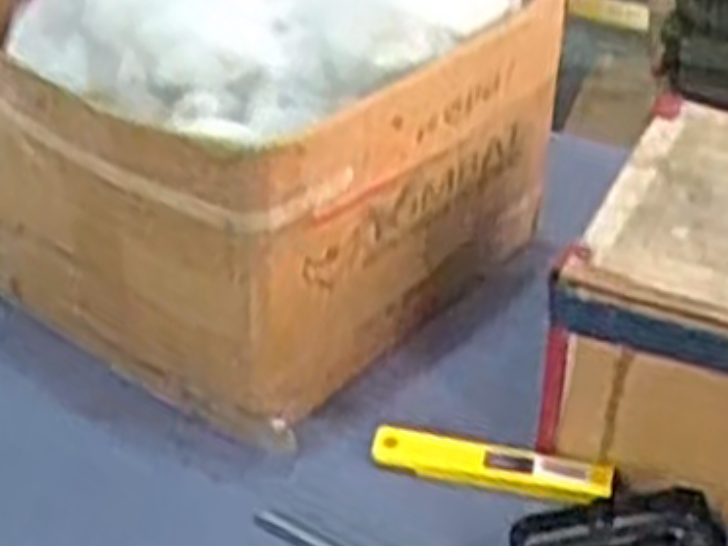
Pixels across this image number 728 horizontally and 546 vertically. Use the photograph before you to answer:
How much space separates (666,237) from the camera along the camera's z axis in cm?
83.3

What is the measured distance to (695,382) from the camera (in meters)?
0.78

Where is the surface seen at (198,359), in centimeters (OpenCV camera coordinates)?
(-9.4, 4.9, 86.4)

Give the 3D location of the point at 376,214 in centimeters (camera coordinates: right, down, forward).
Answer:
(0.7, -3.3, 87.0)

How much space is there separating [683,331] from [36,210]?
0.38 m

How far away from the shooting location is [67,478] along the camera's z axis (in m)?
0.84

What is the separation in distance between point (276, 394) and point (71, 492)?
12.5 centimetres

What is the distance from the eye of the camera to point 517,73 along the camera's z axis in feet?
3.00

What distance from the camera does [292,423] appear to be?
0.86 meters

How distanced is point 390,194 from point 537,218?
0.23 metres

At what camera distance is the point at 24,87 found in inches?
33.30

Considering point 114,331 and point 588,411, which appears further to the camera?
point 114,331

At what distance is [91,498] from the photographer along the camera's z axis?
829mm

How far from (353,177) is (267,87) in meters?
0.08

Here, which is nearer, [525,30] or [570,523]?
[570,523]

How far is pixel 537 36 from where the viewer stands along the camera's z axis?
36.04 inches

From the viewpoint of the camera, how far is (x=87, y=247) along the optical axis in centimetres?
89.1

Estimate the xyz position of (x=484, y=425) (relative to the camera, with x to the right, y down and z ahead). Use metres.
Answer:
(0.076, 0.097, 0.963)

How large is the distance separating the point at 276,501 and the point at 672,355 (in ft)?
0.76

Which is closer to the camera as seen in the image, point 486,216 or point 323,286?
point 323,286

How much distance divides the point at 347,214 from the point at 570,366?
14.9cm
